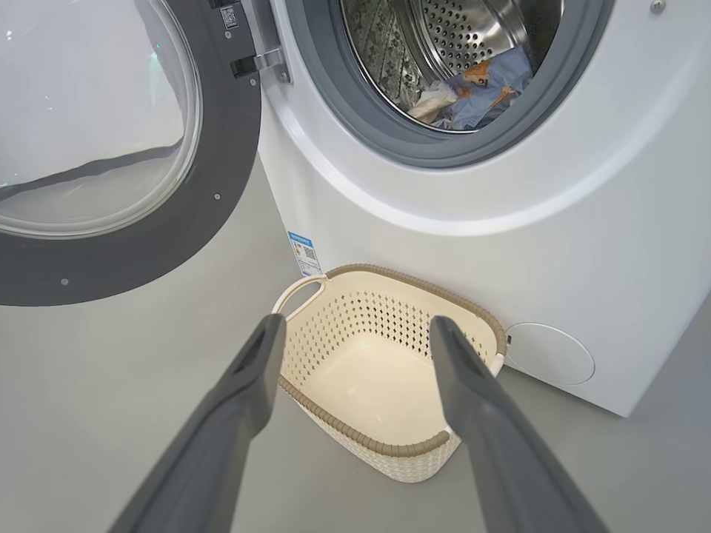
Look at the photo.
The spot at pixel (309, 330) appears at a camera distance of 54 cm.
Of the two, the spot at pixel (498, 99) and the spot at pixel (643, 158), the farther is the spot at pixel (498, 99).
From the viewpoint of this photo, the spot at pixel (322, 149) is 49 cm away.
Measured from the camera, the spot at pixel (492, 332) is 42 cm away.
The distance from the spot at pixel (207, 202) to the spot at pixel (498, 99) is 38 cm.
